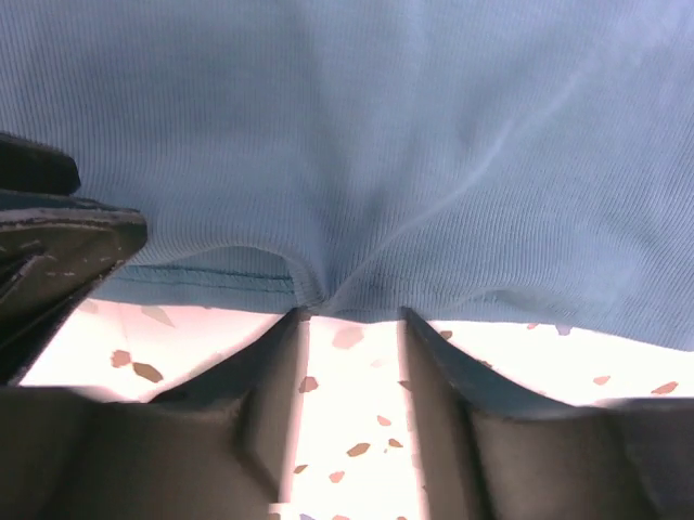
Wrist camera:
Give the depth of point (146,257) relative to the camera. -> around 146 mm
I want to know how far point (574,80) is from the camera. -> around 144 mm
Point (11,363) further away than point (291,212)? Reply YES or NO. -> NO
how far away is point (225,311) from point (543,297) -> around 131 mm
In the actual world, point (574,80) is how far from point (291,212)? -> around 107 mm
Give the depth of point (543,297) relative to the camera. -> around 175 mm
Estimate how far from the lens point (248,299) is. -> around 171 mm
